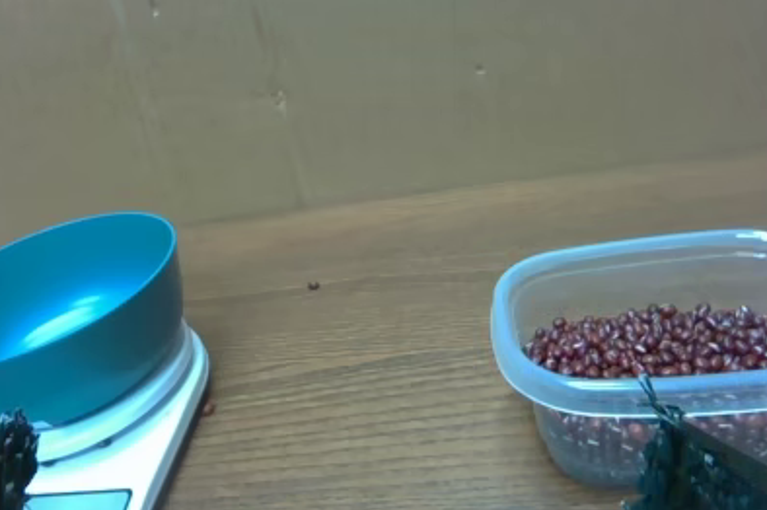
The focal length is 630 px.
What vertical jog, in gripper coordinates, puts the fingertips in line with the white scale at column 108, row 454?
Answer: Down 7.5 inches.
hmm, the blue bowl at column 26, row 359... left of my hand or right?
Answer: Left.
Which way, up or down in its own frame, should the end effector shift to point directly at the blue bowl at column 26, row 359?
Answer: Down.
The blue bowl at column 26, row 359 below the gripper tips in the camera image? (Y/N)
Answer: N.
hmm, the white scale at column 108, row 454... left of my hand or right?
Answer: Left.
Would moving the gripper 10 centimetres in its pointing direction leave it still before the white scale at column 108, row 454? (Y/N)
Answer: Y.
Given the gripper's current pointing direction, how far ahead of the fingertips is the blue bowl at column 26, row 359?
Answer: 7.1 inches.
